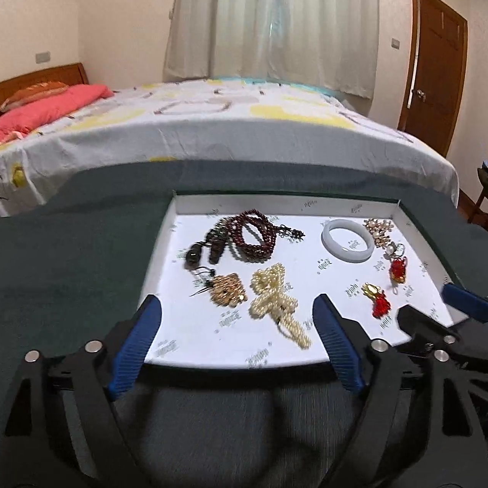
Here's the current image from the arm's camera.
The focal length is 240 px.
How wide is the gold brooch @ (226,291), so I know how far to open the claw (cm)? The gold brooch @ (226,291): about 3.1 centimetres.
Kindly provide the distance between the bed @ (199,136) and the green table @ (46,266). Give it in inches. Around 15.6 inches.
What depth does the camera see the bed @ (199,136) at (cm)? Roughly 48.1 centimetres.
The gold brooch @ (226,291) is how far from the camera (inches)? The gold brooch @ (226,291) sits about 8.2 inches away.
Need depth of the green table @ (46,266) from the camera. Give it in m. Roughly 0.224 metres.
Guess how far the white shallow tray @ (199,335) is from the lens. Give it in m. Roughly 0.181 metres.
